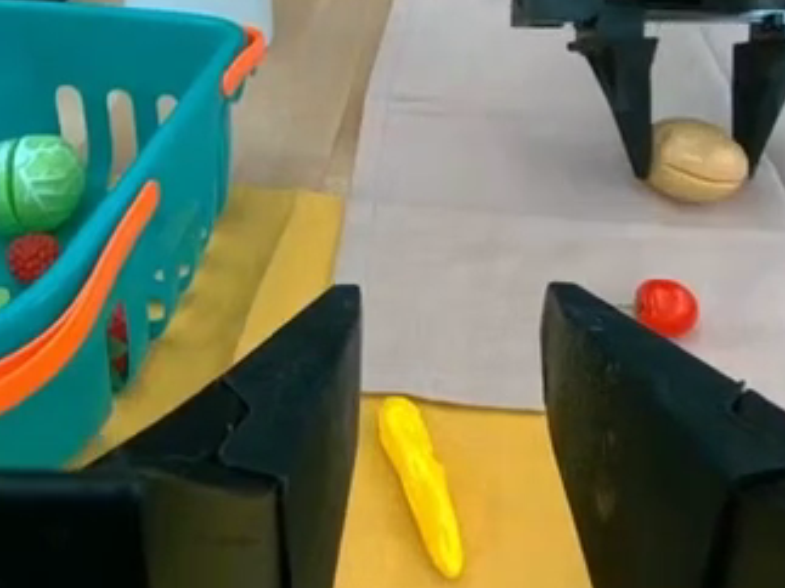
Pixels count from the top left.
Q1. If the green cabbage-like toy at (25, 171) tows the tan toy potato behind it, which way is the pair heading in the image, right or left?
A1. Left

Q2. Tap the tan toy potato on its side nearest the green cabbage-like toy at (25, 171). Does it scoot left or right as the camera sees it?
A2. Right

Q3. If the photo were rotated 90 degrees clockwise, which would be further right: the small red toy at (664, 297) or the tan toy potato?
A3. The tan toy potato

